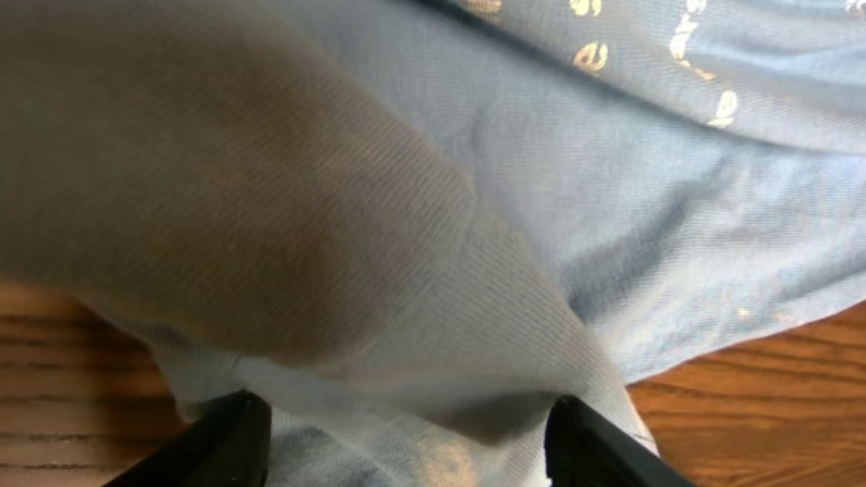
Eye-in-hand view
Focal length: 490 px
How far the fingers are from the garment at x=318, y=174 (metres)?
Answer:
About 0.050 meters from the garment at x=318, y=174.
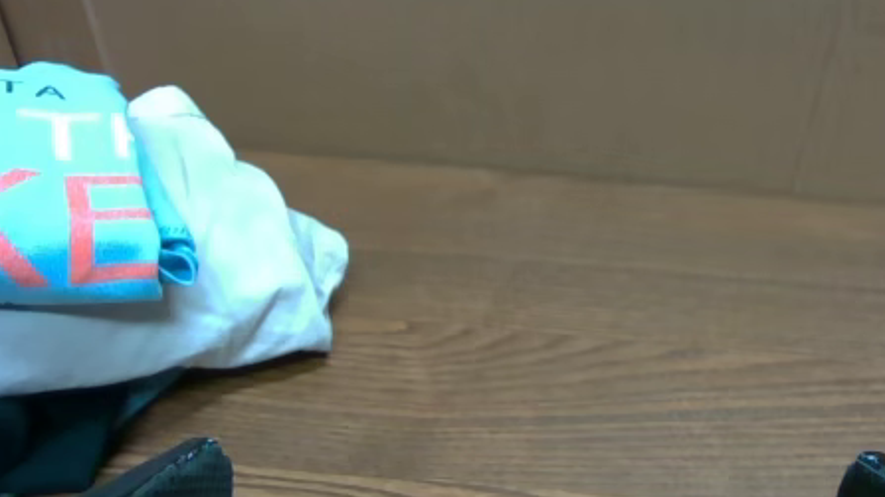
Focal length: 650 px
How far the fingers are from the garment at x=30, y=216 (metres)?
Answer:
About 0.246 meters from the garment at x=30, y=216.
